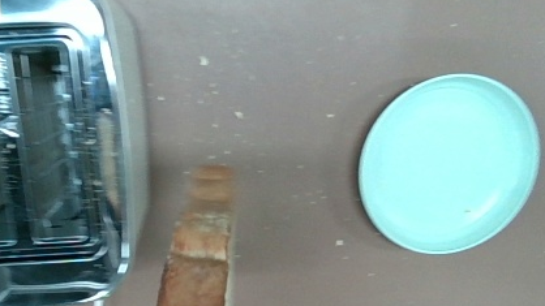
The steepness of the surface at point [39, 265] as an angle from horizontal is 3°.
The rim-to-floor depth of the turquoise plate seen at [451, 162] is 1.5cm.
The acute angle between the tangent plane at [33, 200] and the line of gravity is 45°.
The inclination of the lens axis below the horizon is 77°.
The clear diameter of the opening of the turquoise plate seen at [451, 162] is 18.8cm.
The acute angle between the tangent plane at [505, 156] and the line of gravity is 76°.
